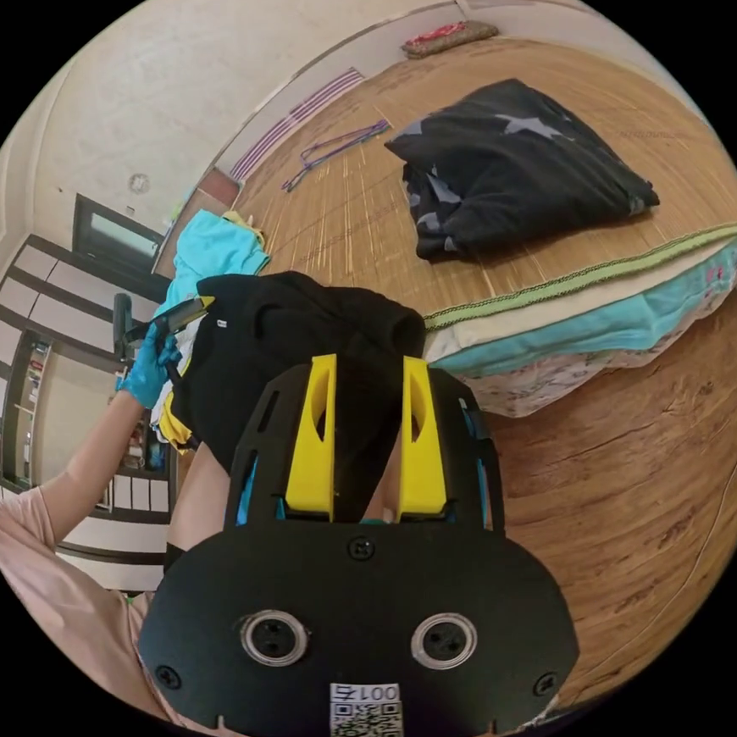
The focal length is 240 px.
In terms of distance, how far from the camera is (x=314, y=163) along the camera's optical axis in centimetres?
54.3

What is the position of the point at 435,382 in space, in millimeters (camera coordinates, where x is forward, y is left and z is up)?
(99, -29, -6)

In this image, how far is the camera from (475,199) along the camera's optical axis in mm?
165

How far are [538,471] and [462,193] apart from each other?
2.309 feet

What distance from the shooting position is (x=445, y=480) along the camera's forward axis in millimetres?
66

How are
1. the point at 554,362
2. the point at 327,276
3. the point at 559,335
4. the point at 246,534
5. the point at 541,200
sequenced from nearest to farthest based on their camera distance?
the point at 246,534 < the point at 541,200 < the point at 559,335 < the point at 554,362 < the point at 327,276

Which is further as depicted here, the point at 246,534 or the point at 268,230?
the point at 268,230

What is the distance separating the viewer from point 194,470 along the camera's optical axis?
0.382 metres

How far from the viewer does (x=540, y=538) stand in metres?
0.466

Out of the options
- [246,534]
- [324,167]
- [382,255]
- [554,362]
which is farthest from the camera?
[324,167]

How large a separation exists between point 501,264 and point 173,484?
3647mm

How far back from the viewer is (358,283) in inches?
10.82

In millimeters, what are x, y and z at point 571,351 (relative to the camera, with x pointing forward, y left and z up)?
(178, -194, 15)

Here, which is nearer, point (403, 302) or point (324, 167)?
point (403, 302)

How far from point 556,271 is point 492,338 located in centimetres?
8.3

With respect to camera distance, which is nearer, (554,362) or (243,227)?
(554,362)

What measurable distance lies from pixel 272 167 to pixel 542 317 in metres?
1.721

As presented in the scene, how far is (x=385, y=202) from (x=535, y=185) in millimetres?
227

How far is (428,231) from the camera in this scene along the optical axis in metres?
0.205

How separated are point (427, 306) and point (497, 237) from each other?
0.087 m

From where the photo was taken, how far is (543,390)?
0.908ft

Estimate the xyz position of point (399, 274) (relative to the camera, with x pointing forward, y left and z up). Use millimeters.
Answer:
(243, -34, 101)

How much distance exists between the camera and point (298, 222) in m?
0.449
